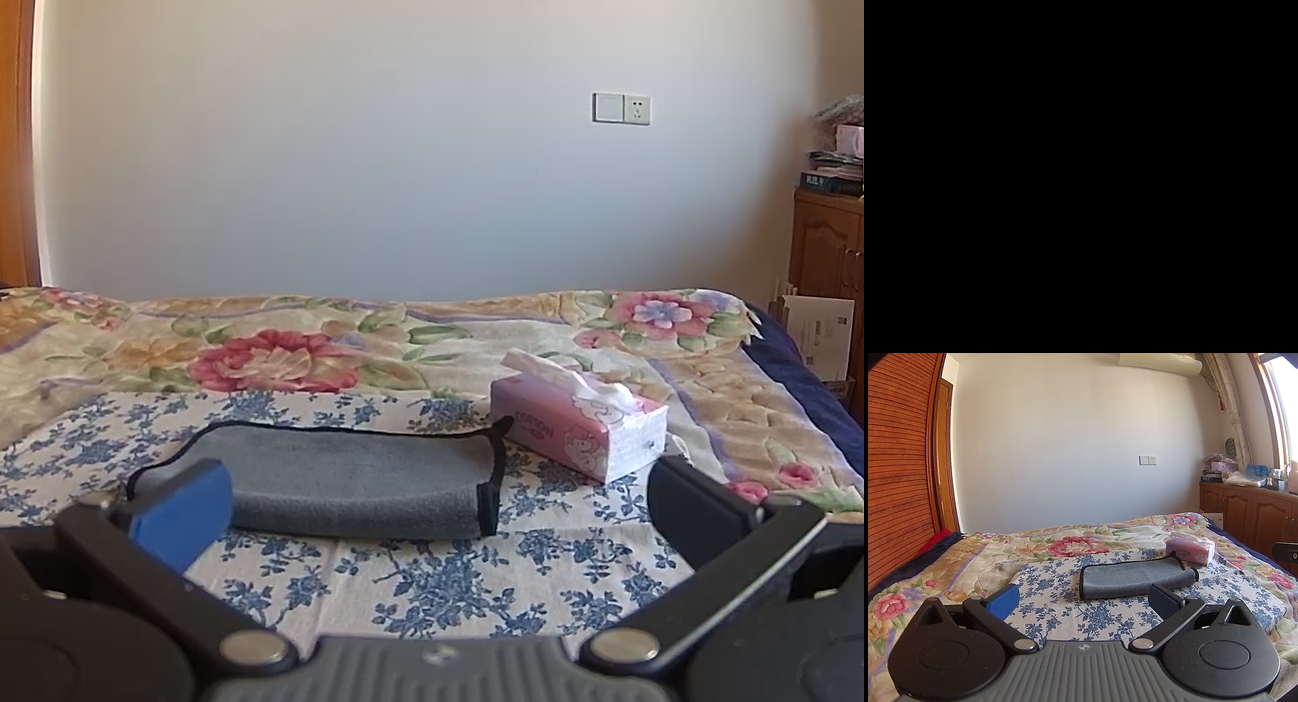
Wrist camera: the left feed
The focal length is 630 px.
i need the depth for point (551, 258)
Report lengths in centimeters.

177.1 cm.

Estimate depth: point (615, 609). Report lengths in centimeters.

35.7 cm.

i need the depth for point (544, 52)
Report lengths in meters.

1.590 m.

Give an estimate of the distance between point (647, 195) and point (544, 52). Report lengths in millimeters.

498 mm.

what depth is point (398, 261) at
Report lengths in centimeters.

180.6 cm.

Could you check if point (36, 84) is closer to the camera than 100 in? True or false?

True.

